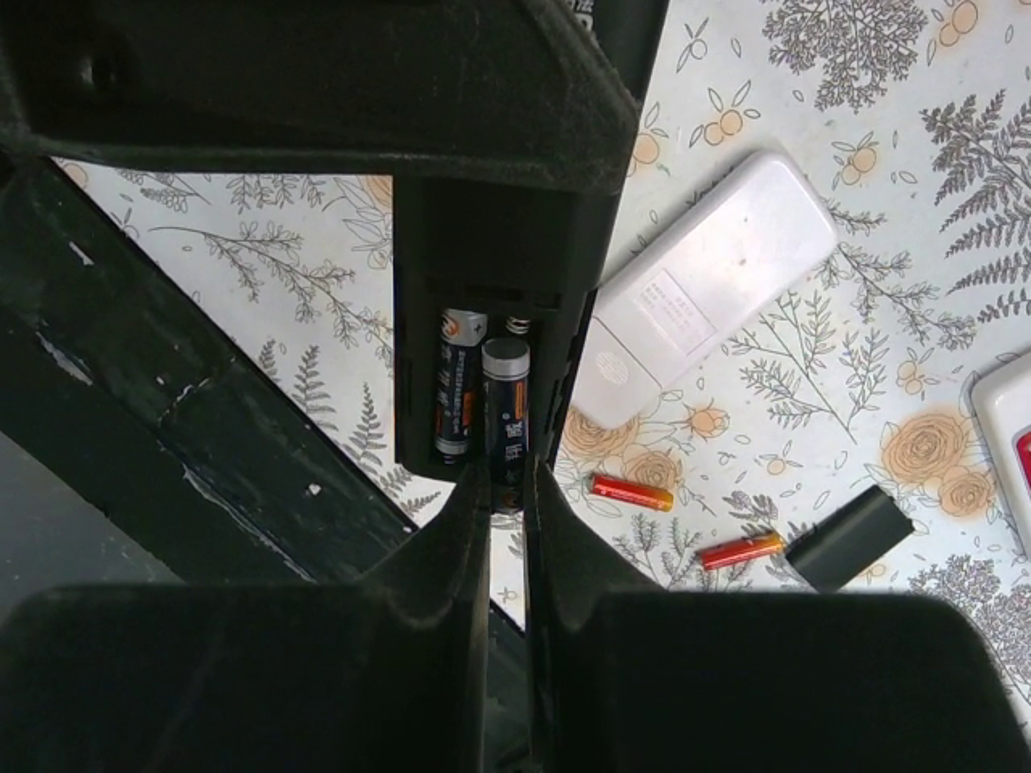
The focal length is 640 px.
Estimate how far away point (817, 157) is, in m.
0.265
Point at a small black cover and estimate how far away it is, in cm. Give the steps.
Position in the image: (867, 527)
Endpoints: (801, 576), (896, 505)
Apparent span = √((896 - 801)² + (576 - 505)²) = 119 px
Real span ≈ 6.1 cm
Depth = focal length · real span / apparent span = 640 · 6.1 / 119 = 32.8 cm
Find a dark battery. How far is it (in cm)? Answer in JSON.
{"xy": [463, 329], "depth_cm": 12.4}
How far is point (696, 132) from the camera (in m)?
0.260
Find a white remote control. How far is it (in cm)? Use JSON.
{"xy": [1001, 398], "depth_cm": 29.6}
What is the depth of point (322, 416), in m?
0.306
